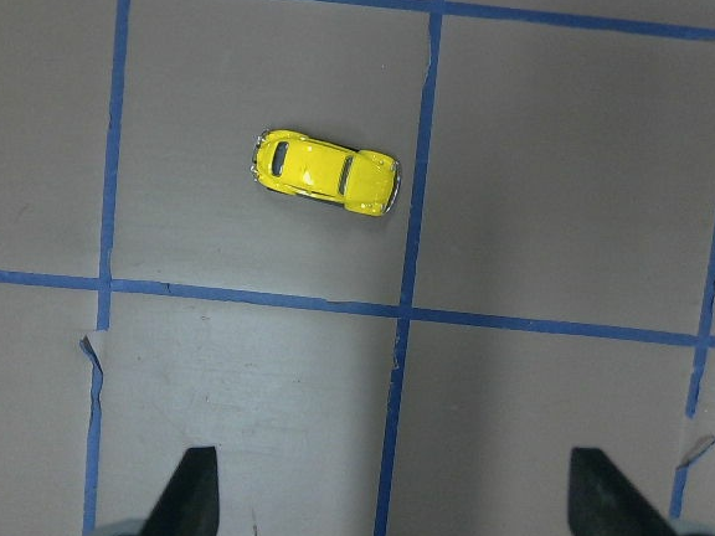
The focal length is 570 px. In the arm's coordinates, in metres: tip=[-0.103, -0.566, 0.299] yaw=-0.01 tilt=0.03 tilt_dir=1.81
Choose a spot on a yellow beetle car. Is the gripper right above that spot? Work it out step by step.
Yellow beetle car: at (293, 163)
Going straight down, the gripper lands at: (363, 298)
Gap right in the image: about -0.052 m
Gap up in the image: about 0.107 m
Image right, in the arm's axes = (cos(yaw), sin(yaw)) = (cos(-0.01), sin(-0.01)) = (1.000, -0.010)
Image up, in the arm's axes = (-sin(yaw), cos(yaw)) = (0.010, 1.000)
Move = gap right * image right + gap up * image up = -0.052 * (1.000, -0.010) + 0.107 * (0.010, 1.000) = (-0.051, 0.108) m
Target = tip + move = (-0.103, -0.566) + (-0.051, 0.108) = (-0.154, -0.458) m
Length of the move = sqrt((-0.051)^2 + 0.108^2) = 0.119 m
Lined up (within 0.02 m)? 0.119 >= 0.02, so no
